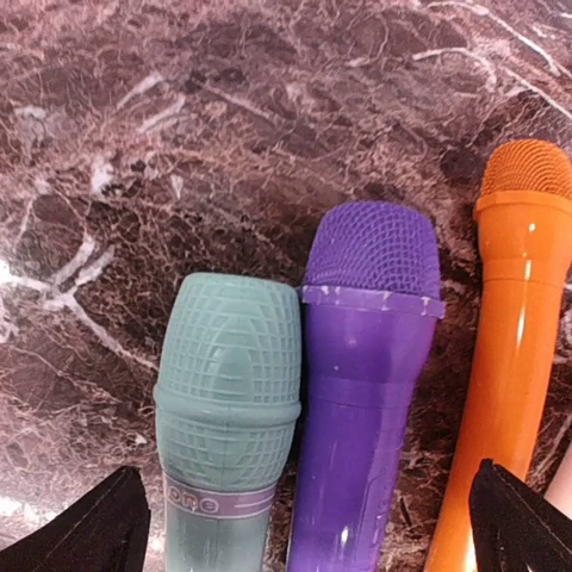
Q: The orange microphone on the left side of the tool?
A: no
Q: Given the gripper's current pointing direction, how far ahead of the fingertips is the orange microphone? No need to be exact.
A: 7 centimetres
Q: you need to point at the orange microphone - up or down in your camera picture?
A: up
